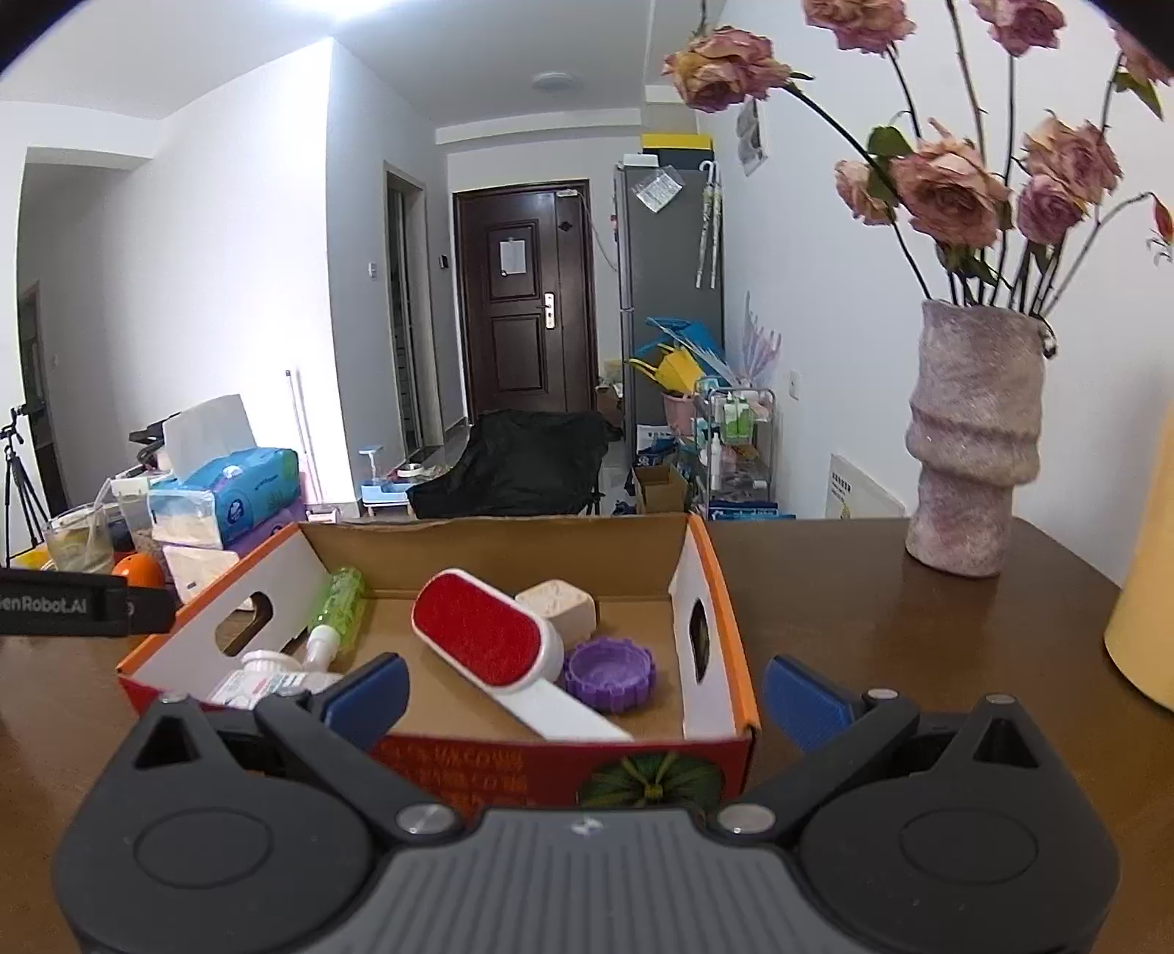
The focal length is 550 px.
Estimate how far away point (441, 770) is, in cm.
19.9
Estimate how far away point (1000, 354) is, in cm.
32.9
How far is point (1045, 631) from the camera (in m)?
0.320
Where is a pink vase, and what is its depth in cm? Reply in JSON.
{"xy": [969, 441], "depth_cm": 36.8}
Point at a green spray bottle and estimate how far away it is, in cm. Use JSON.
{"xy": [336, 610], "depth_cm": 36.5}
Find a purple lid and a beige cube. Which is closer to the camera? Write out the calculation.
Purple lid: at (610, 672), depth ≈ 30.6 cm
Beige cube: at (562, 606), depth ≈ 35.0 cm
Comparison: 30.6 < 35.0
Answer: purple lid
